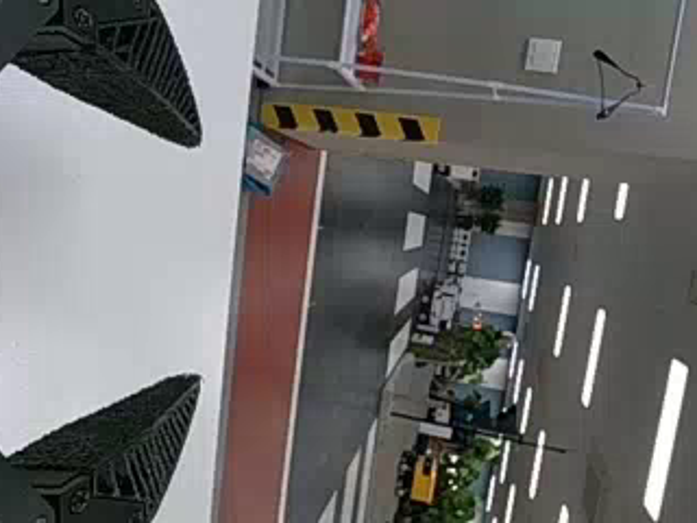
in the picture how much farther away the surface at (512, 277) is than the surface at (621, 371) 8.38 m.
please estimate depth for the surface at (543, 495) 7.03 m.
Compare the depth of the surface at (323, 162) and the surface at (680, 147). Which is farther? The surface at (323, 162).
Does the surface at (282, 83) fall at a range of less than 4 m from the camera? Yes.
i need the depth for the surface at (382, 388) 6.45 m.
